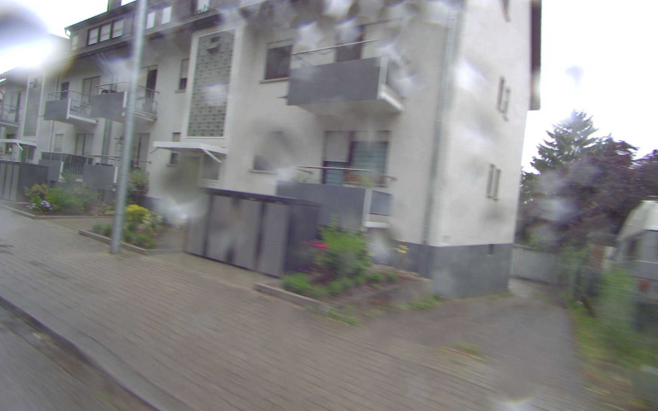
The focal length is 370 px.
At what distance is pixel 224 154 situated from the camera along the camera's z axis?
1173 cm

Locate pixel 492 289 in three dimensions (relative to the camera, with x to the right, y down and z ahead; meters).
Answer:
(6.27, 3.11, 13.91)

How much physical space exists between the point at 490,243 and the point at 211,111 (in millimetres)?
10556

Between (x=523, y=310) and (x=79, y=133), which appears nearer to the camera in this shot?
(x=523, y=310)

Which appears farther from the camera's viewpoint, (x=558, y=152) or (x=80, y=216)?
(x=558, y=152)

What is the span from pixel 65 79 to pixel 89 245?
18115mm

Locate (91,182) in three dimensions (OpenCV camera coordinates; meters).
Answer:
(-9.82, -0.91, 15.51)

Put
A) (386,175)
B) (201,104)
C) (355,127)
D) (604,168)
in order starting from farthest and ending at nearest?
(604,168) > (201,104) > (355,127) > (386,175)

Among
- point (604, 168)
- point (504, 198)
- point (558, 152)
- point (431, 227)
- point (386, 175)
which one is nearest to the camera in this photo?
point (431, 227)

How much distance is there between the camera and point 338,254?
20.0ft

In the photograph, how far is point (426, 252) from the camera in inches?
331

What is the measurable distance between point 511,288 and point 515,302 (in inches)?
243

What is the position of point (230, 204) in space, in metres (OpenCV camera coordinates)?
(-1.86, -0.01, 7.06)

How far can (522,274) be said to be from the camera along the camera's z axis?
26.3 m

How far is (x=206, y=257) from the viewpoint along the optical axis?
7.32 metres

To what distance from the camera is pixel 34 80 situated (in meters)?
22.1

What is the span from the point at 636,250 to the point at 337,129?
732cm

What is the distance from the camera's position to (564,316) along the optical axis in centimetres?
1131

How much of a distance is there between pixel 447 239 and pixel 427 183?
1422 mm

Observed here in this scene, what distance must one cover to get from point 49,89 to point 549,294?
95.9ft

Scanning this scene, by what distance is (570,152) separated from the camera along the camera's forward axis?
3941 centimetres

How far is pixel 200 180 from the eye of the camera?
12.5 m
